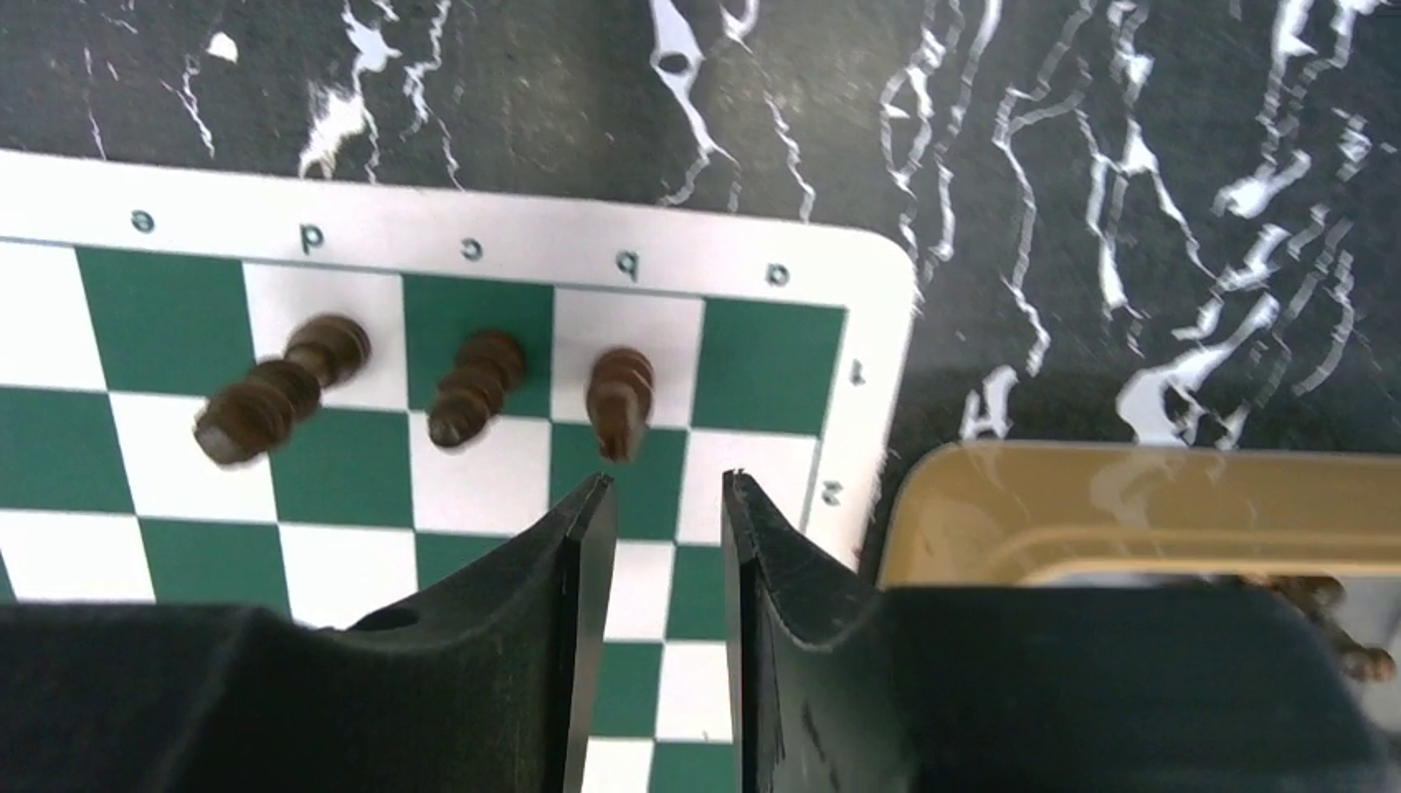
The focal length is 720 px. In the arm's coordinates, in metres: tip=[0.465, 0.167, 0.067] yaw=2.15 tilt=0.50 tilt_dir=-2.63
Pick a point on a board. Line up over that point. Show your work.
Board: pixel (167, 265)
Going straight down, the gripper lands at: (663, 407)
Offset right in the picture ≈ -0.117 m
Offset up in the picture ≈ 0.040 m
Picture right, in the arm's axes = (cos(yaw), sin(yaw)) = (cos(2.15), sin(2.15)) = (-0.547, 0.837)
Picture up, in the arm's axes = (-sin(yaw), cos(yaw)) = (-0.837, -0.547)
Move = offset right * picture right + offset up * picture up = -0.117 * (-0.547, 0.837) + 0.040 * (-0.837, -0.547) = (0.031, -0.120) m
Goal = tip + move = (0.465, 0.167) + (0.031, -0.120) = (0.496, 0.047) m
Distance to move = sqrt(0.031^2 + (-0.120)^2) = 0.124 m
Lined up before moving (within 0.02 m)? 0.124 >= 0.02, so no
